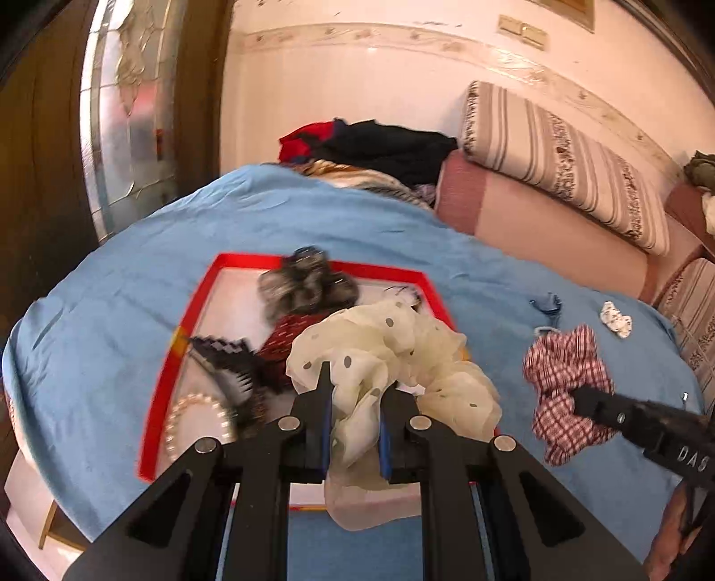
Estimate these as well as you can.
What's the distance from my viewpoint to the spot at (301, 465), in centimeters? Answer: The spot at (301, 465) sits about 6.2 cm away.
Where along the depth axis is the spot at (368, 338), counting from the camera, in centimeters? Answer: 11.2 cm or so.
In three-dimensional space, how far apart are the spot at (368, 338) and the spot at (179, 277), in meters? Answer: My estimate is 0.301 m.
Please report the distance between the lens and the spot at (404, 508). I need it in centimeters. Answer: Maybe 8.3 cm.
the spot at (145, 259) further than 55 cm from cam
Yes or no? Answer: No.
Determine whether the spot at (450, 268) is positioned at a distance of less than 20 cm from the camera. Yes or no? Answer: No.
